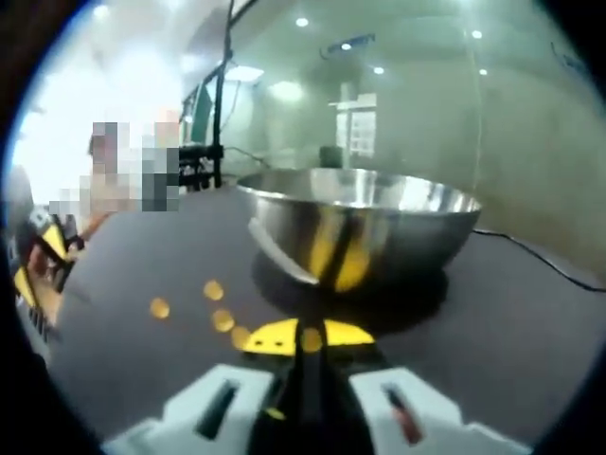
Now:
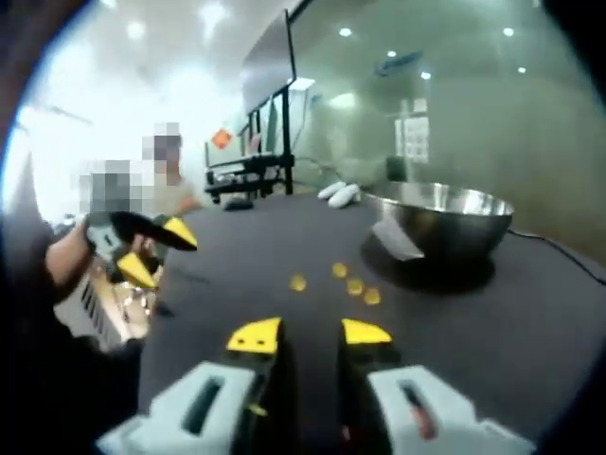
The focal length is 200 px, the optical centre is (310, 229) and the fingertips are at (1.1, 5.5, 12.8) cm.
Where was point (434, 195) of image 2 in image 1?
[356, 185]
